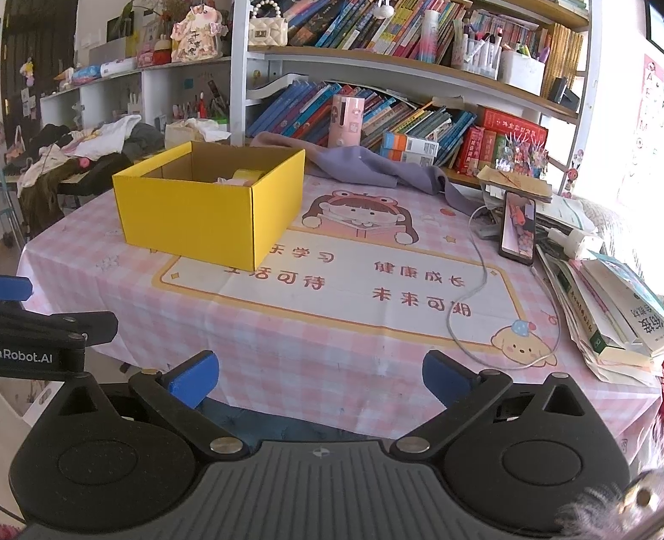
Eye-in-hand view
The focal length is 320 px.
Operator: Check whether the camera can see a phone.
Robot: yes
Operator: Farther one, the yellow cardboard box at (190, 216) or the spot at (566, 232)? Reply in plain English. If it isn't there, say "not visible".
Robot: Of the two, the yellow cardboard box at (190, 216) and the spot at (566, 232), the farther is the spot at (566, 232).
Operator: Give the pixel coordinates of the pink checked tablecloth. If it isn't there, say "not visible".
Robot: (330, 346)
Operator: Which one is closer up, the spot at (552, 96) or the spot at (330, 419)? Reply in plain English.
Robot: The spot at (552, 96) and the spot at (330, 419) differ in depth, and the closer of them is the spot at (330, 419).
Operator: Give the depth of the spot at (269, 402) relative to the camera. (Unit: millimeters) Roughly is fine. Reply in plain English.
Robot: The z-distance from the camera to the spot at (269, 402) is 408mm.
